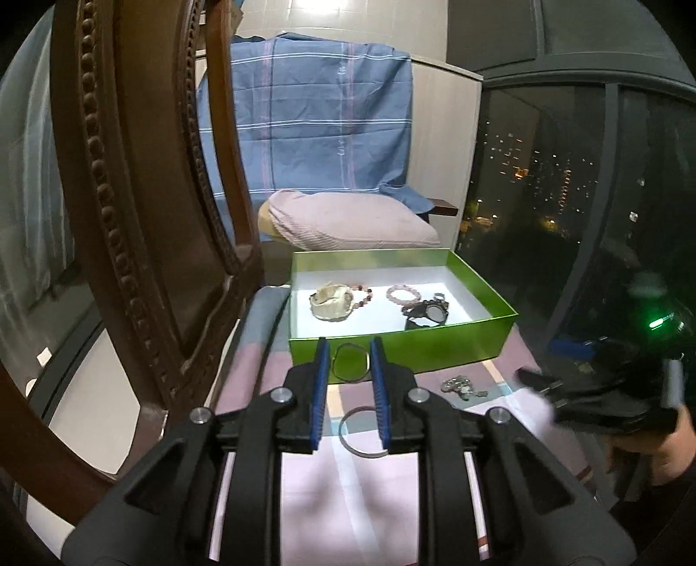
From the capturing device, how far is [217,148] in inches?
11.61

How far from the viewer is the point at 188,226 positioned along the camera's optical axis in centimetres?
20.4

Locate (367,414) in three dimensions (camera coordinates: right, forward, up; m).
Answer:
(0.021, 0.251, -0.142)

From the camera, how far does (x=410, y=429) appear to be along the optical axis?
6.4 centimetres

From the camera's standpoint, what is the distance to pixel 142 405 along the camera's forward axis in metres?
0.127

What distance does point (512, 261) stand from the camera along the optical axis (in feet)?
3.170

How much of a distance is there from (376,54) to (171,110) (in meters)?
1.061

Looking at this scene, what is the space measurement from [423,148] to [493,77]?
528 mm

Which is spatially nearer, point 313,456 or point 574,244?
point 313,456

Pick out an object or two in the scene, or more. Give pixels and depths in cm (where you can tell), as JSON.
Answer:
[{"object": "pink pillow", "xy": [348, 222], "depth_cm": 53.6}, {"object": "silver bangle", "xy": [361, 431]}, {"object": "dark watch", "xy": [428, 314], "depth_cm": 38.5}, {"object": "dark window", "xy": [565, 196]}, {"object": "thin dark bangle", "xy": [350, 363]}, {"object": "cream bangle", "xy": [331, 304]}]

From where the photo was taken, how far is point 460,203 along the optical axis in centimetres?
123.3

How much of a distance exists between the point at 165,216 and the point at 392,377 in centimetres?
19.5

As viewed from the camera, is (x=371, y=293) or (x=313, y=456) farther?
(x=371, y=293)

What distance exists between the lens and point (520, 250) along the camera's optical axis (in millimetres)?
913

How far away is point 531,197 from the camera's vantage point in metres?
0.826

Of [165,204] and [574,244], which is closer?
[165,204]

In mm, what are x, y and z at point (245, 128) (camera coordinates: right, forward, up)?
(-406, 888, 589)

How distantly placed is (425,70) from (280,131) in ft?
2.300
